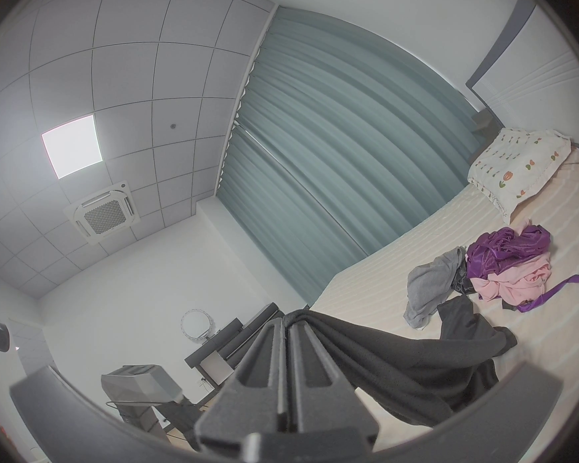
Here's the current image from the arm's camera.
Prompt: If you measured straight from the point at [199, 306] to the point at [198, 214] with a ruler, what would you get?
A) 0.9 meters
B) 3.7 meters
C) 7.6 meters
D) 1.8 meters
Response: D)

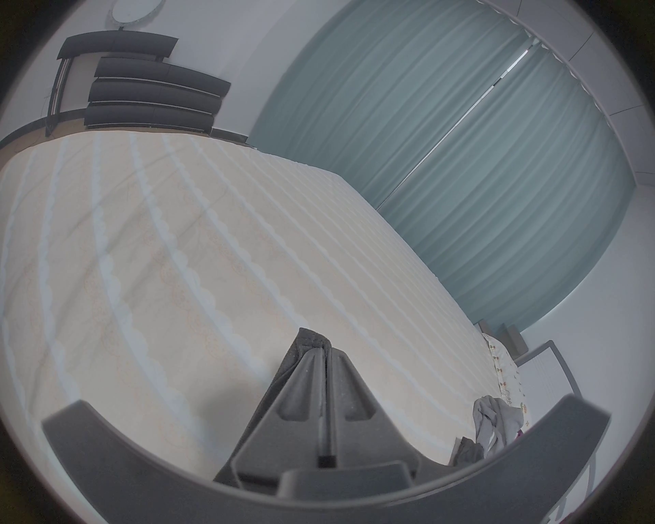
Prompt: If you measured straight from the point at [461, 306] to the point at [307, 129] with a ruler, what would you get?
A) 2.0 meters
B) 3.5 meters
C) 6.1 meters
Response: A)

